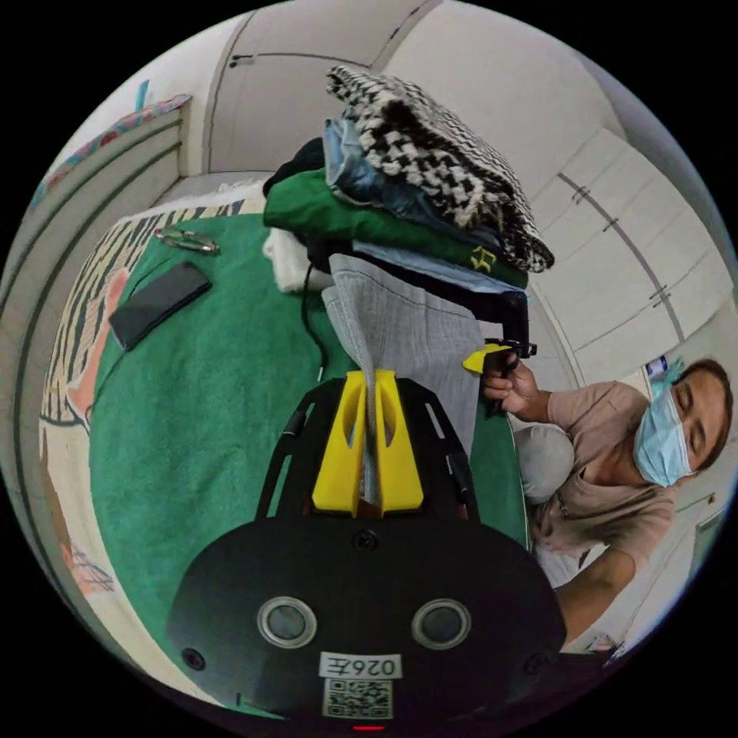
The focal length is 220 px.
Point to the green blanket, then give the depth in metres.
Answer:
[207, 384], 0.238 metres

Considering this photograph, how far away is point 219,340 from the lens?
26.4cm

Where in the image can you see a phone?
(157, 304)

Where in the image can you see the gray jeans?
[420,334]

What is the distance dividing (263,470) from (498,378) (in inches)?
15.55

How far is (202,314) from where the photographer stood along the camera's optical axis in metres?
0.265

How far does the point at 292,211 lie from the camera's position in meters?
0.176

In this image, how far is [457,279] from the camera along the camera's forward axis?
322mm

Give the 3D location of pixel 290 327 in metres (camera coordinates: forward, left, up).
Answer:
(0.315, 0.124, 0.076)

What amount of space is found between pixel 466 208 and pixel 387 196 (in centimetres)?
8.5

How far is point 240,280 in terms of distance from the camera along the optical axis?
30.8 cm

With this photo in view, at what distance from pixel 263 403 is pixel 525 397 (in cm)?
43.7

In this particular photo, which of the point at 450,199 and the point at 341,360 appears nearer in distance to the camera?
the point at 450,199

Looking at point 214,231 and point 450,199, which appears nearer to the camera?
point 450,199

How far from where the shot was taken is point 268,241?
1.037ft

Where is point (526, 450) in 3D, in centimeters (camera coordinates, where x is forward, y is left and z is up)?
(39.4, -34.7, -16.5)

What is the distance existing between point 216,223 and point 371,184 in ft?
1.297

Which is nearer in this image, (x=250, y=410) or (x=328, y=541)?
(x=328, y=541)

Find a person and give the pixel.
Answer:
(608, 468)

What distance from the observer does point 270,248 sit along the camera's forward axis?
318mm

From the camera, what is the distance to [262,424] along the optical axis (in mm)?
250
